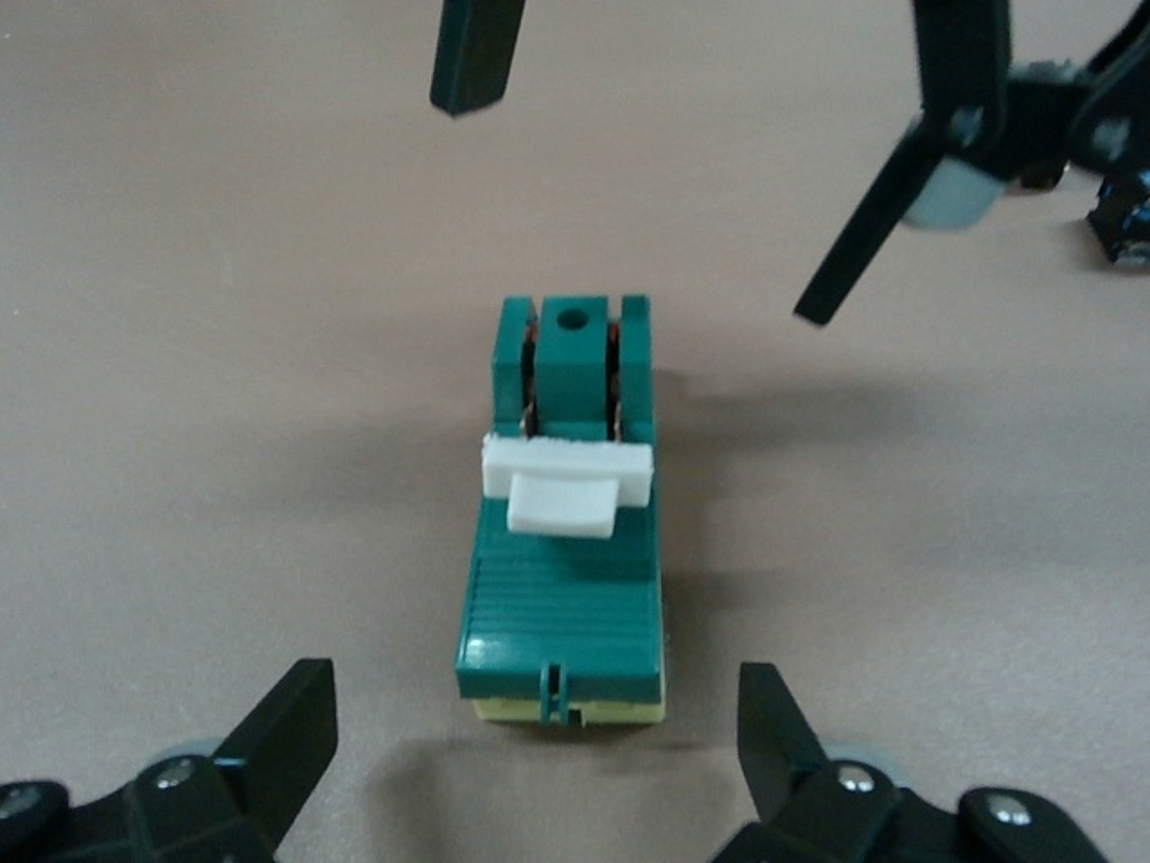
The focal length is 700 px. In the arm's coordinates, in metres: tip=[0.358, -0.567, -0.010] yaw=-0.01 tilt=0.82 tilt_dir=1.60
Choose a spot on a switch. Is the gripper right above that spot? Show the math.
Switch: at (563, 551)
Where the gripper would land: (536, 702)
Offset right in the image ≈ 0.009 m
Offset up in the image ≈ 0.023 m
Image right, in the arm's axes = (cos(yaw), sin(yaw)) = (cos(-0.01), sin(-0.01)) = (1.000, -0.010)
Image up, in the arm's axes = (-sin(yaw), cos(yaw)) = (0.010, 1.000)
Move = offset right × image right + offset up × image up = 0.009 × (1.000, -0.010) + 0.023 × (0.010, 1.000) = (0.009, 0.023) m
Goal = tip + move = (0.358, -0.567) + (0.009, 0.023) = (0.367, -0.544) m
Distance to move = √(0.009² + 0.023²) = 0.025 m
Lined up (within 0.02 m)? 0.025 ≥ 0.02, so no
